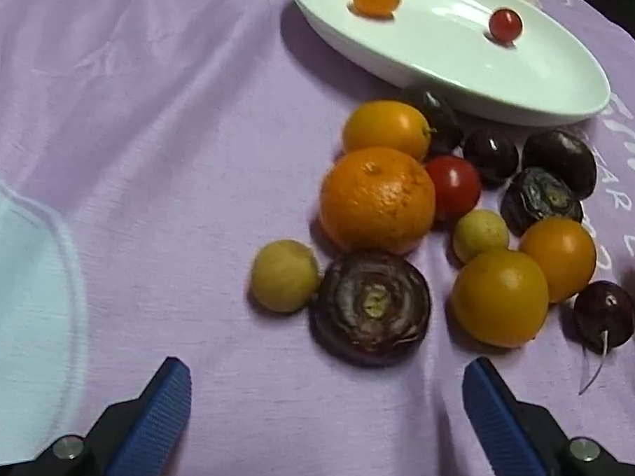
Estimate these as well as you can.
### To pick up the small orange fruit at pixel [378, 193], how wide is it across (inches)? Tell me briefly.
Best guess: 1.7 in.

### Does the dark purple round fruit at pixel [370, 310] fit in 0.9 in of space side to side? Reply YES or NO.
NO

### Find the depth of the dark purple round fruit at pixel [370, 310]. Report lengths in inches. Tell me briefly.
5.5 in from the camera.

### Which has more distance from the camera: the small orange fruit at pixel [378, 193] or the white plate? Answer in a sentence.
The white plate is more distant.

